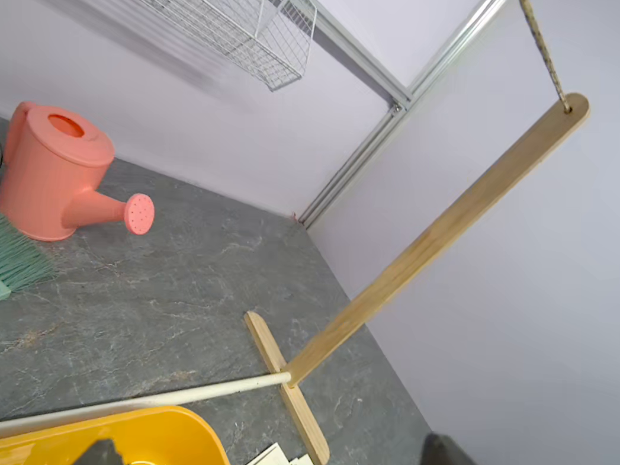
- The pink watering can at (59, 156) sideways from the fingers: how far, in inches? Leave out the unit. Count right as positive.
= -8
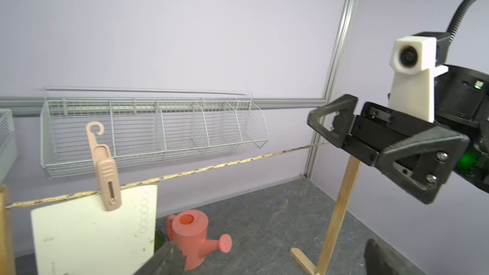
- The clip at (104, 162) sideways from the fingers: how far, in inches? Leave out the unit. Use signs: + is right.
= -6
